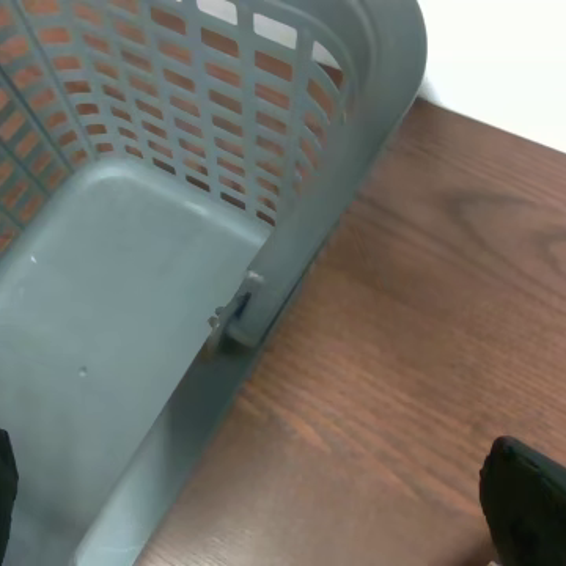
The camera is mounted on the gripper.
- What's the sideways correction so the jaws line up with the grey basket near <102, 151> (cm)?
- For the grey basket near <102, 151>: 13.6 cm left.
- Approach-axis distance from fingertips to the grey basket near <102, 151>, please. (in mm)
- Still 389 mm.
